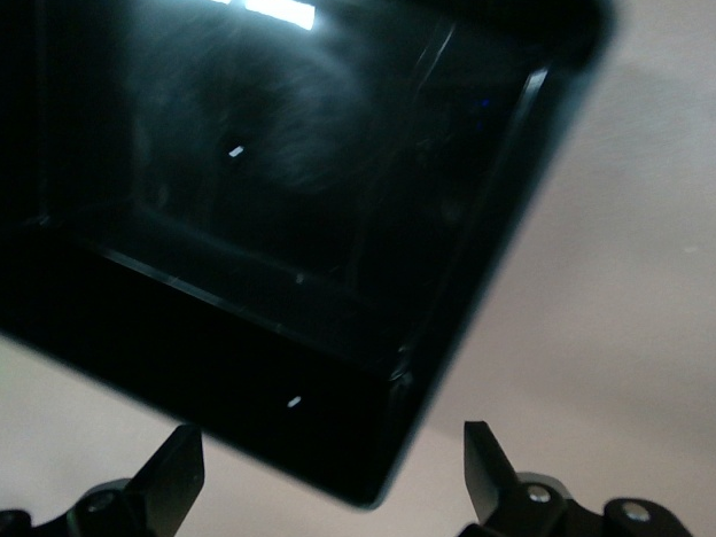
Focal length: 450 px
What's the distance to the point at <451, 218> from the camera position?
about 0.254 meters
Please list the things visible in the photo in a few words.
Black tray, gripper fingers, pale surface
Can you tell how far the box at pixel <281, 222> is from the camera?
about 0.287 meters
How far is the point at <549, 425> from where the picture was taken?
about 0.295 meters
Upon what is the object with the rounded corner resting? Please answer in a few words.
A pale, plain surface
the depth at the point at <34, 155>?
about 0.317 meters
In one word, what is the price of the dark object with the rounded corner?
Unknown
